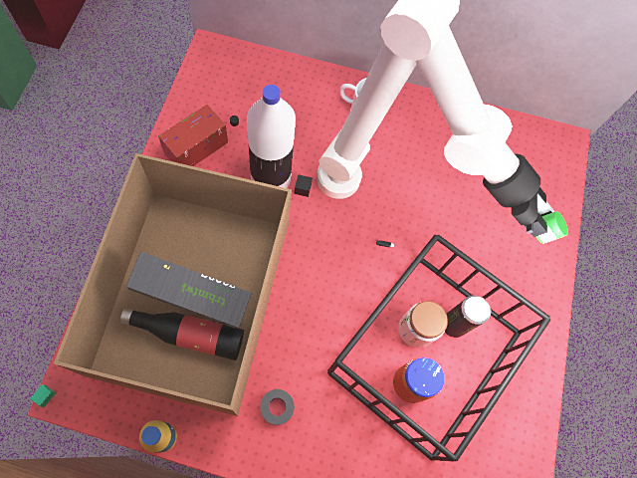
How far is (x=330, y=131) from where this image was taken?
50.21 inches

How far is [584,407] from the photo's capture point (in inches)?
80.34

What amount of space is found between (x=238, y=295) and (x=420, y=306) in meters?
0.34

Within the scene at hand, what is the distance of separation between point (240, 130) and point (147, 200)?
0.27 meters

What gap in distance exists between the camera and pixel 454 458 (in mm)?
915

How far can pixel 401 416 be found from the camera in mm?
931

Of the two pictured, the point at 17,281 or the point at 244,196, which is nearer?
the point at 244,196

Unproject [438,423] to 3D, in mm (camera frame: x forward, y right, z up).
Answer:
(1068, 225, -348)

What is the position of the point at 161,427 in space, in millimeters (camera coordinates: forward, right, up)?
(935, -266, -320)

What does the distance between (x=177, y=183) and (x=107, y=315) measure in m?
0.29

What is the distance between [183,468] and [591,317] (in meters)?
1.58

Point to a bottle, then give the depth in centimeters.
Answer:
(188, 332), 102.5 centimeters

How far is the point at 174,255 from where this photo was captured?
113.7 cm

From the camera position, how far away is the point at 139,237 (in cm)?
114.4

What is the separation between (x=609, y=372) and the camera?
2.09 metres

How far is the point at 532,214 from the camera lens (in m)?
0.89

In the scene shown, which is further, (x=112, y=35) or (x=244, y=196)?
(x=112, y=35)

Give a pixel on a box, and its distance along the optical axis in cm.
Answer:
(194, 137), 115.8 cm

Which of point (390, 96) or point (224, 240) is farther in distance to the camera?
point (224, 240)
